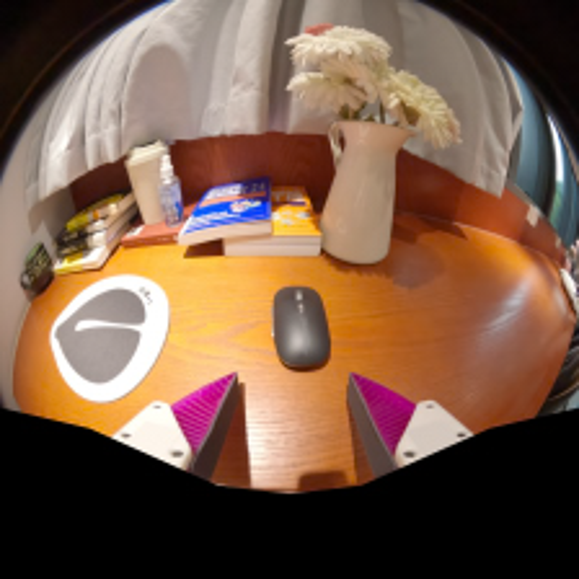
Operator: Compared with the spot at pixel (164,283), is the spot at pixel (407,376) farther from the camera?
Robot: No
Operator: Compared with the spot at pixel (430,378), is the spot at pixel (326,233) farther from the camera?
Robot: Yes
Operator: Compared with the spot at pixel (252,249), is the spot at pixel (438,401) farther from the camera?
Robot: No
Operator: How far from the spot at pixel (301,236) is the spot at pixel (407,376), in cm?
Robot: About 23.9 centimetres
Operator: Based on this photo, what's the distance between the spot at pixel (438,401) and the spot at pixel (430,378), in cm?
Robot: About 3.1 centimetres
